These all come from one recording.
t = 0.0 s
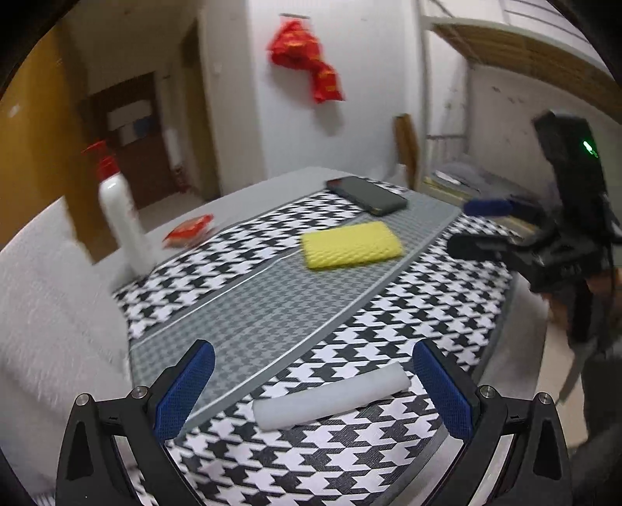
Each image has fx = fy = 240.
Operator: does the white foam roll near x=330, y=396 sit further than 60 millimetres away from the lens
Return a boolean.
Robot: True
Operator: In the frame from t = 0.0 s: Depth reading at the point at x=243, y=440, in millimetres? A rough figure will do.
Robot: 128
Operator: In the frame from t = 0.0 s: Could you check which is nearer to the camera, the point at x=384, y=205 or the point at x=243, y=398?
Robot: point at x=243, y=398
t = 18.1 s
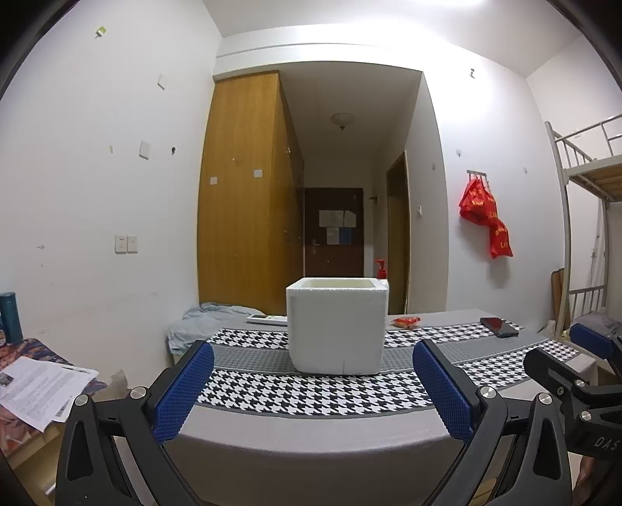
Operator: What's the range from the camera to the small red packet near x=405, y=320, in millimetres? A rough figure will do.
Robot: 660
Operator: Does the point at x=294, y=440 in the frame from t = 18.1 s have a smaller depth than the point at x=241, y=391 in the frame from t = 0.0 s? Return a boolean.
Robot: False
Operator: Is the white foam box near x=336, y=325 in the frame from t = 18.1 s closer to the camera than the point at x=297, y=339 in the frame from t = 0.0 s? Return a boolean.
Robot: False
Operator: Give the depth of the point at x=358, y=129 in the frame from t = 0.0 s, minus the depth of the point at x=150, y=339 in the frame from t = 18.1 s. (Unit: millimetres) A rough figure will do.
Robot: 488
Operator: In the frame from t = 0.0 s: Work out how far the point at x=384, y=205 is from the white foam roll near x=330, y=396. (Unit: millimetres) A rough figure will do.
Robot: 295
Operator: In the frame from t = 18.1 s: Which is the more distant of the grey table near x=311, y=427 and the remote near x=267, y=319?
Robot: remote
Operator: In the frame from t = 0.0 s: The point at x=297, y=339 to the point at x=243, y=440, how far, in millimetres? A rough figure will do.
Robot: 95
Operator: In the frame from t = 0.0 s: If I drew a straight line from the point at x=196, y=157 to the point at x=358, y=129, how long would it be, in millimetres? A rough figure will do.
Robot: 1809
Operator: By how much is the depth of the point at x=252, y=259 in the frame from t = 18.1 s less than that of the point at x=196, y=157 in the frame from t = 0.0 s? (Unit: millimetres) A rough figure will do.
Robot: 581
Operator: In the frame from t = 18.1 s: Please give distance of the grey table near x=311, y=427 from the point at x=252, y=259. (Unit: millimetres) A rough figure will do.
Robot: 1515
